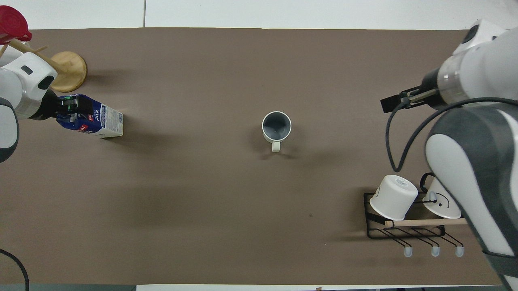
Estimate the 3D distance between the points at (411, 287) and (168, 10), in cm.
114.7
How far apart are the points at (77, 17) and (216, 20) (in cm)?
46.0
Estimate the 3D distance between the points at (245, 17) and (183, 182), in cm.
57.0
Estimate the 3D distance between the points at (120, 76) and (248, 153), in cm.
47.6
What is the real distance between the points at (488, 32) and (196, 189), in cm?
74.5
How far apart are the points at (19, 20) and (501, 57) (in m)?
0.89
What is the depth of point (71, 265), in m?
0.81
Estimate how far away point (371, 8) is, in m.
0.92
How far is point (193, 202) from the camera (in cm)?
84.2
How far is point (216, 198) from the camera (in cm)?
84.2
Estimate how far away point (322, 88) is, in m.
0.88
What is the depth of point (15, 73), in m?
0.50
